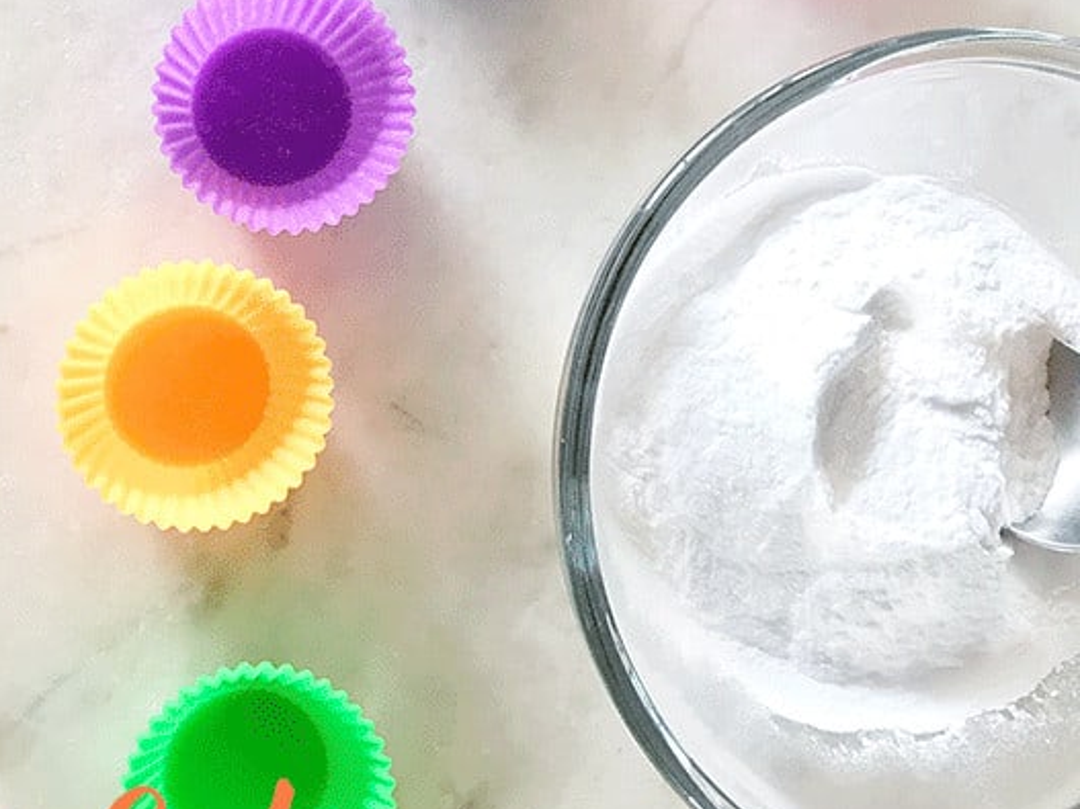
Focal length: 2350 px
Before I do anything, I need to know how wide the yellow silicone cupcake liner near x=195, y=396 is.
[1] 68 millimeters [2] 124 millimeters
1
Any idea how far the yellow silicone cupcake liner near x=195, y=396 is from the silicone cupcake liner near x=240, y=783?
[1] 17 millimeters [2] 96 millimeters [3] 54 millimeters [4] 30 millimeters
2
